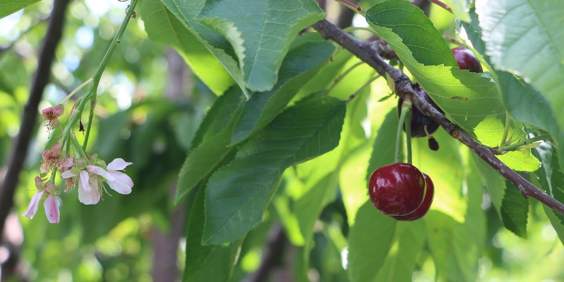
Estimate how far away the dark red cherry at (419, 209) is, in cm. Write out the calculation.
Edges: (429, 177), (397, 220)
Actual size: about 2.4 cm
Size in pixels = sqrt((429 - 397)^2 + (220 - 177)^2) = 54 px
Focal length: about 1340 px
Distance from the camera = focal length * actual size / size in pixels = 1340 * 2.4 / 54 = 59.6 cm
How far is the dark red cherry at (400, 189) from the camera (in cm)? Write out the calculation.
Edges: (368, 189), (425, 189)
Actual size: about 2.4 cm
Size in pixels = 425 - 368 = 57 px
Distance from the camera = focal length * actual size / size in pixels = 1340 * 2.4 / 57 = 56.4 cm
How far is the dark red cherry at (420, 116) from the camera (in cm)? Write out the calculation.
Edges: (399, 97), (418, 137)
Actual size: about 2.0 cm
Size in pixels = sqrt((418 - 399)^2 + (137 - 97)^2) = 44 px
Distance from the camera = focal length * actual size / size in pixels = 1340 * 2.0 / 44 = 60.9 cm
